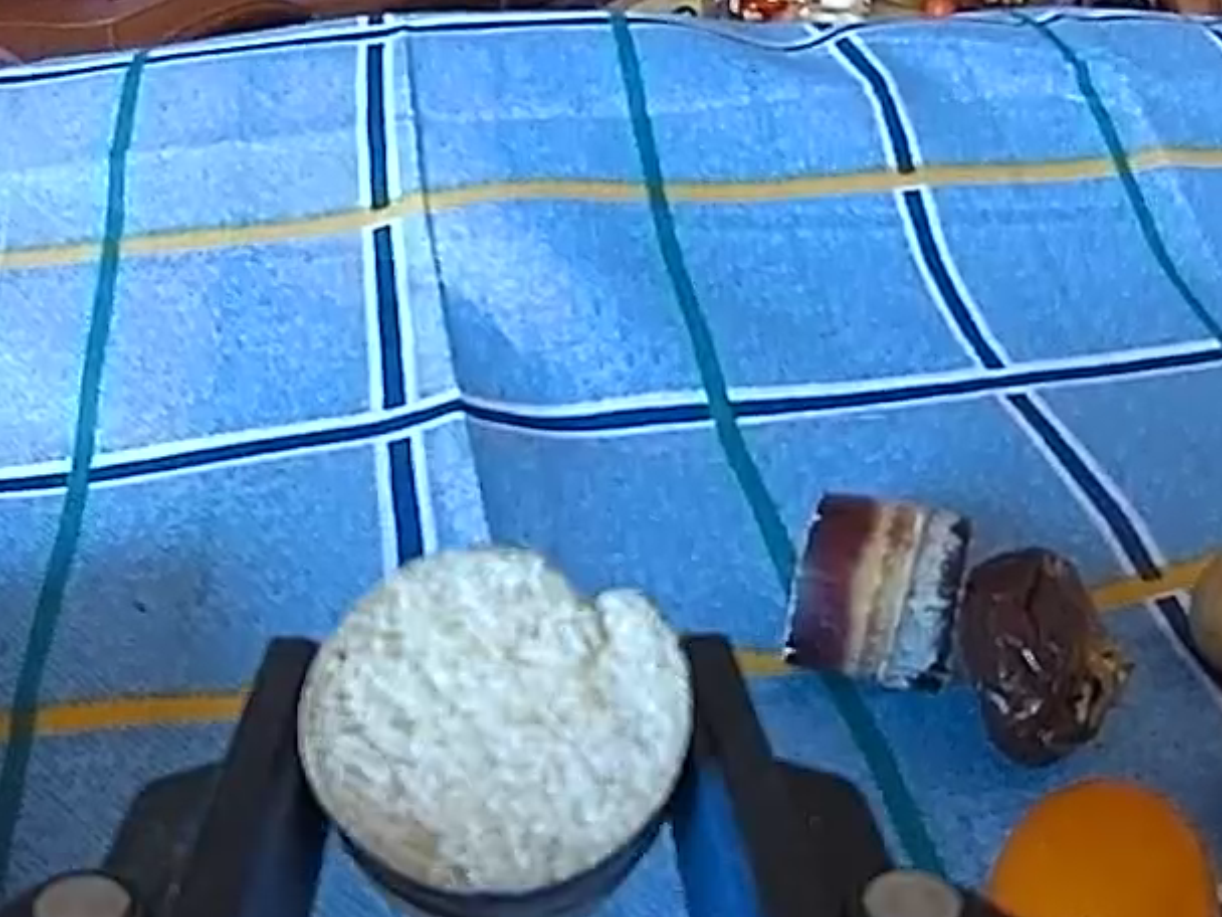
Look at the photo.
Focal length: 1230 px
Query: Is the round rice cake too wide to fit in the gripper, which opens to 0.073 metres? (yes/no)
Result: No.
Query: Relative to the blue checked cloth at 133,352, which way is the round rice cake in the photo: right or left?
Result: Right.
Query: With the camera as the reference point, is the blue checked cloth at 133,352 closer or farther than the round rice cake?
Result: Farther.
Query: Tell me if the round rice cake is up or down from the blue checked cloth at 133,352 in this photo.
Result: Down.
